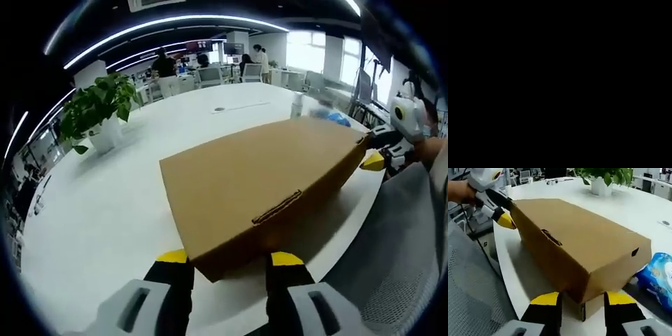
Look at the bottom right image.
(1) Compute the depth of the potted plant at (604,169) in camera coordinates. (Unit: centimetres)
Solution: The depth is 52.1 cm.
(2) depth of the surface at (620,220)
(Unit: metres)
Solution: Maybe 0.407 m.
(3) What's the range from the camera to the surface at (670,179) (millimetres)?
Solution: 2626 mm or so.
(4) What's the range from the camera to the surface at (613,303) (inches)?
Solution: The depth is 3.3 in.
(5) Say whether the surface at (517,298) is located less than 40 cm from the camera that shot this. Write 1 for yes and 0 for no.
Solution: 1
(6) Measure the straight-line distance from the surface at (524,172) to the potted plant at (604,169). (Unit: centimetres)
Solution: Somewhere around 489.9 cm.
